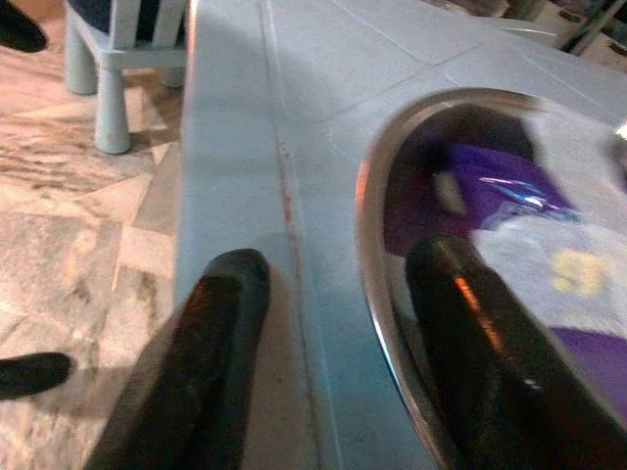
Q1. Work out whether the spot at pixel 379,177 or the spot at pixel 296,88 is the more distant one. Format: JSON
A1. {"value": "spot at pixel 296,88"}

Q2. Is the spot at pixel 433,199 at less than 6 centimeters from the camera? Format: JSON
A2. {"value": false}

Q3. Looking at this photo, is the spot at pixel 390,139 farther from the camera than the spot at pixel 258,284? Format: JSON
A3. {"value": true}

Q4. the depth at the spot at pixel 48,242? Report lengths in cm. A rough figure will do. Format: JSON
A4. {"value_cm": 79}

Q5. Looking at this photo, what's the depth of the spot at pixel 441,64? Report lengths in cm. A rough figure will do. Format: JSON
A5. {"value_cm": 27}

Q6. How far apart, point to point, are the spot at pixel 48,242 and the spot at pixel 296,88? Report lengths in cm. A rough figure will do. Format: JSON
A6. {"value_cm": 81}

